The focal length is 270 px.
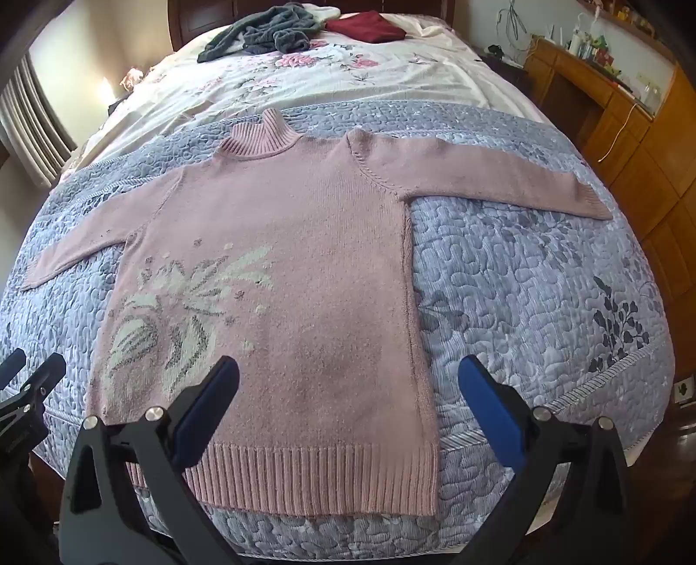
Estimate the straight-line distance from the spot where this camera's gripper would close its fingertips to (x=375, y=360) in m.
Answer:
0.12

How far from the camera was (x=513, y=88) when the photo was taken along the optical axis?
622mm

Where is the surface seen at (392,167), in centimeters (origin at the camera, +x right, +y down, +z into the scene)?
(6.6, -17.7, 37.4)

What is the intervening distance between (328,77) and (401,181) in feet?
1.70

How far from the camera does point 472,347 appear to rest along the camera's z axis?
0.25 metres

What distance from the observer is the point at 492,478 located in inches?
7.44

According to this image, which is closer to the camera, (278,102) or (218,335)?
(218,335)

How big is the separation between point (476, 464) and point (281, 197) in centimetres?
41.6

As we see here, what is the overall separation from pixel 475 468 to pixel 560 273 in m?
0.27

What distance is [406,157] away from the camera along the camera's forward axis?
38.2cm

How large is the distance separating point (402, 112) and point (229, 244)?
432 mm

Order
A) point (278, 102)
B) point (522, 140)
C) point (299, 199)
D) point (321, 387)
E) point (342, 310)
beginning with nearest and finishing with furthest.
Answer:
point (321, 387) → point (342, 310) → point (299, 199) → point (522, 140) → point (278, 102)

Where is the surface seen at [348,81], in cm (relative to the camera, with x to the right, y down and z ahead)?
(-0.2, -55.4, 57.2)

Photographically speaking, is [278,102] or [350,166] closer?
[350,166]

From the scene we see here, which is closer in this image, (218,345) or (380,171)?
(218,345)

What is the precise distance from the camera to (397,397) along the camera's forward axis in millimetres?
228

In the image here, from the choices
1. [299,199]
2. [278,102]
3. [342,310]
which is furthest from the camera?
[278,102]

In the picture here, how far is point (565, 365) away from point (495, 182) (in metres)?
0.29

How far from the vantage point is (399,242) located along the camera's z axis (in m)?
0.30

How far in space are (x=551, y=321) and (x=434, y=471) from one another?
0.22 metres

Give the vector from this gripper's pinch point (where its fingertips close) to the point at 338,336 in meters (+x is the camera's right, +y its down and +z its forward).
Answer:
(-0.011, 0.014, 0.130)

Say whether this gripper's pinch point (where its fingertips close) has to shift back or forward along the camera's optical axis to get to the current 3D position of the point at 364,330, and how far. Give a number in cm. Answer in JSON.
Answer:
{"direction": "forward", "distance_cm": 13.1}

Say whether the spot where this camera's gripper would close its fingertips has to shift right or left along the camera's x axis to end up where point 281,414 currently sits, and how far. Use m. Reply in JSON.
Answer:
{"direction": "left", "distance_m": 0.064}

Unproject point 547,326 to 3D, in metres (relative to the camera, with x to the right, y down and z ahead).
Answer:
(0.236, 0.050, 0.250)

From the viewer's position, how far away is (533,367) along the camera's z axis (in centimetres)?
23.2

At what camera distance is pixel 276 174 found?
0.40m

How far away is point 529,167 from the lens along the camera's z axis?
0.37 metres
